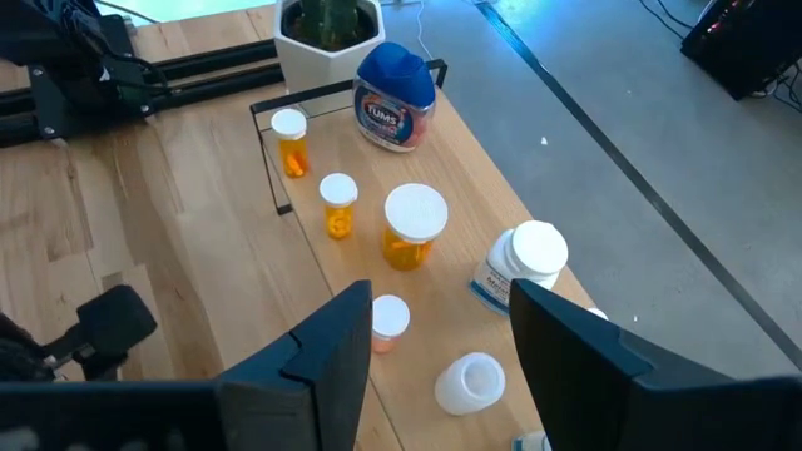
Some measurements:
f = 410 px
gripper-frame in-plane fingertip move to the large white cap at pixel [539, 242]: right 3.0 inches, down 2.0 inches
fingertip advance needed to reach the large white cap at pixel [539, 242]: 6.1 inches
